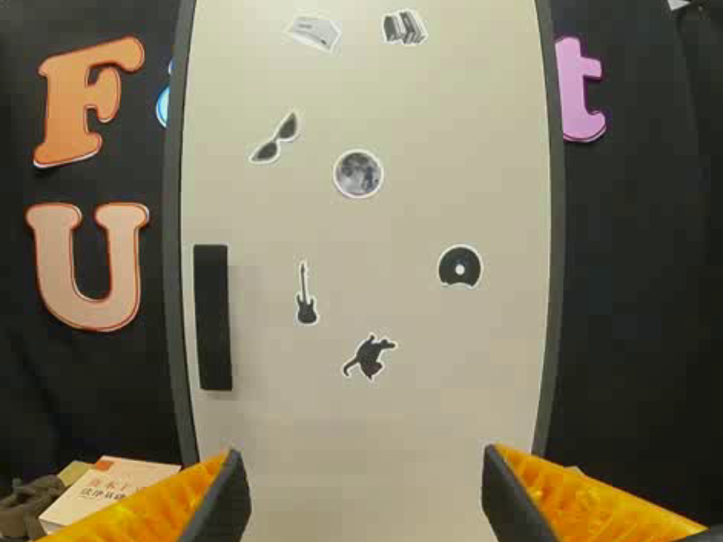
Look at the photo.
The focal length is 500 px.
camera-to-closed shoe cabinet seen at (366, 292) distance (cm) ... 43.3
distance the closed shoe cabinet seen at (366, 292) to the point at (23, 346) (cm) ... 104.7
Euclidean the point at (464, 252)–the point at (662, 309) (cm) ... 85.6
